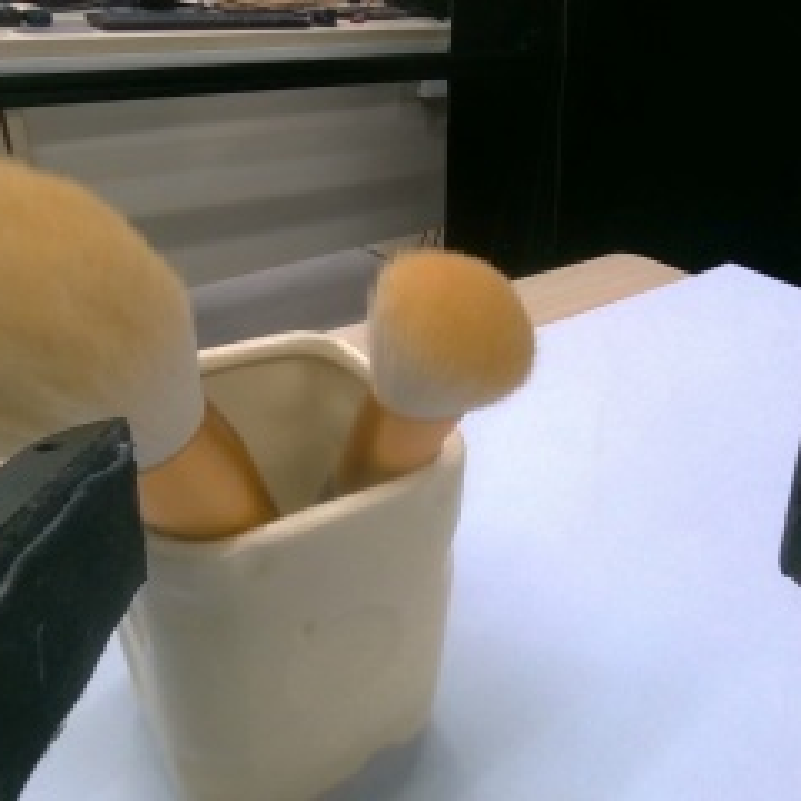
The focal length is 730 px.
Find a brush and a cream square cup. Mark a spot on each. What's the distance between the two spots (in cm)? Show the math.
Brush: pixel (452, 325), depth ≈ 12.5 cm
Cream square cup: pixel (285, 622), depth ≈ 16.1 cm
Gap across the image ≈ 7.1 cm
Depth gap = 16.1 − 12.5 = 3.6 cm
Straight-line distance = √(gap across the image² + depth gap²) = √(7.1² + 3.6²) = 8.0 cm
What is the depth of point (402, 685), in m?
0.20
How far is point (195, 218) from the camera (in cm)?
148.4
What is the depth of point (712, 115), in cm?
116.2
